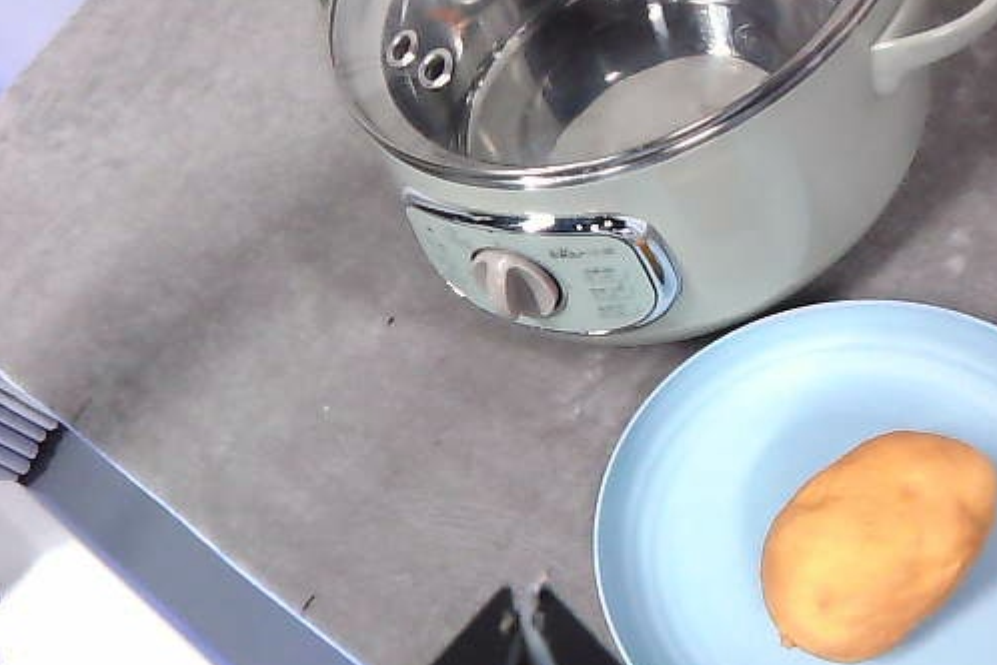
If the potato and the knob were each laid flat in a case, which would need the longer case, the potato or the knob? Return JSON. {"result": "the potato"}
If the robot must leave behind whichever item appears nearer the top of the photo, which of the lid or the knob does it take? Return JSON. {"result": "the knob"}
If the robot exchanged the positions of the lid and the potato, would the lid appear on the right or left of the potato? Return JSON. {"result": "right"}
Which would a tape measure from the camera show a smaller reading for, the potato or the lid? Return JSON. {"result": "the potato"}
In the OpenGL convention, where the camera looks down the negative z axis, which object has the more negative z value, the potato or the lid? Return JSON. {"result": "the lid"}
Scanning the photo bottom row first and moving up, which gets encountered later, the potato or the lid? Return JSON. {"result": "the lid"}
